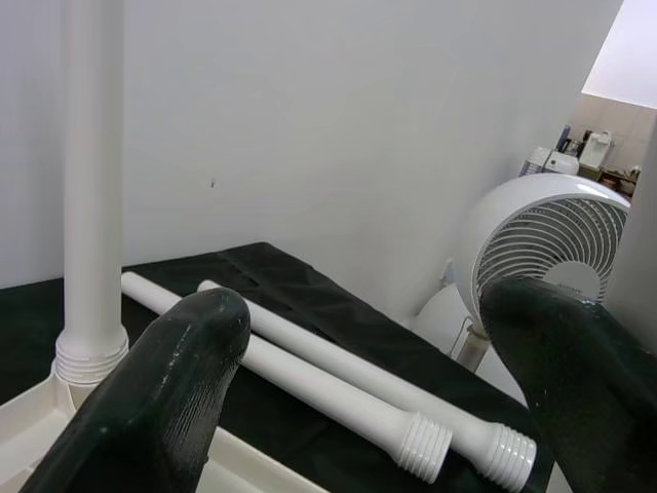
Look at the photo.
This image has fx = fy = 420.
The point at (x=134, y=356) vs the point at (x=6, y=442): is the first one nearer the camera? Yes or no? Answer: Yes.
The point at (x=6, y=184) vs the point at (x=260, y=295): is the first one nearer the camera? Yes or no? Answer: Yes.
The point at (x=20, y=96) vs the point at (x=304, y=240): is the first one nearer the camera? Yes or no? Answer: Yes.
Length of the straight line joining the point at (x=260, y=295) and the point at (x=304, y=240)? Answer: About 0.261 m.
In this picture, how far from the camera is the point at (x=409, y=84)? Answer: About 0.838 m.
Measure the straight-line distance from the point at (x=6, y=184) to the point at (x=134, y=356). Answer: About 0.435 m.
